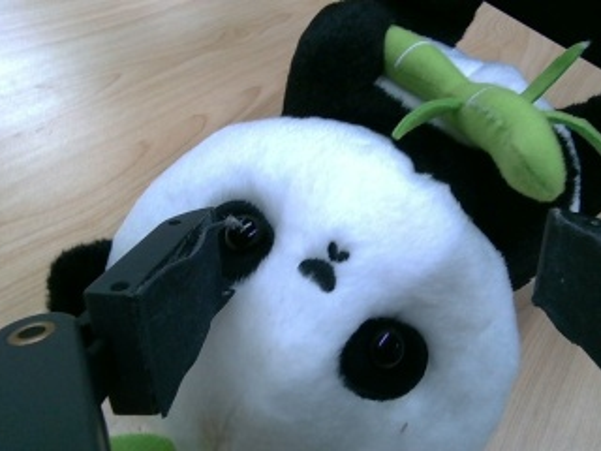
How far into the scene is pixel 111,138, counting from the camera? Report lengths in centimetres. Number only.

24.5

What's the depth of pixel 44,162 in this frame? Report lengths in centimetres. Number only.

22.8

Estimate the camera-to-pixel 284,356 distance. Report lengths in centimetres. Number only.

10.8

